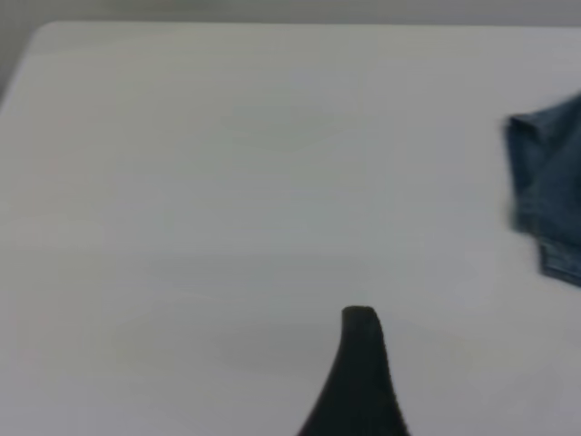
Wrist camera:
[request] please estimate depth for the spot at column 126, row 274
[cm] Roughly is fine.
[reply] Around 48 centimeters.
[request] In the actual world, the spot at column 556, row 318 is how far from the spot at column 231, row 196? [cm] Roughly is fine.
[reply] Approximately 30 centimeters.
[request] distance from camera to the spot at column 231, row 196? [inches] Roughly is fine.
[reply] The camera is 21 inches from the spot at column 231, row 196.
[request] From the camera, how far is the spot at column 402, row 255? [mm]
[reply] Roughly 496 millimeters.
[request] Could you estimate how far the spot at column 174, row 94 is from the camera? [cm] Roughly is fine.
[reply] It's roughly 63 centimeters from the lens.
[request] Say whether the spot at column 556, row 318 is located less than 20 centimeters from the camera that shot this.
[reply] no
